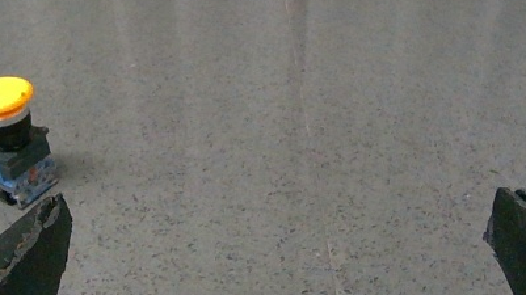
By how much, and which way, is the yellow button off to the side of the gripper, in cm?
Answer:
left 13.5
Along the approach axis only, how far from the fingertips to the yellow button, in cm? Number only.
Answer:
18.0
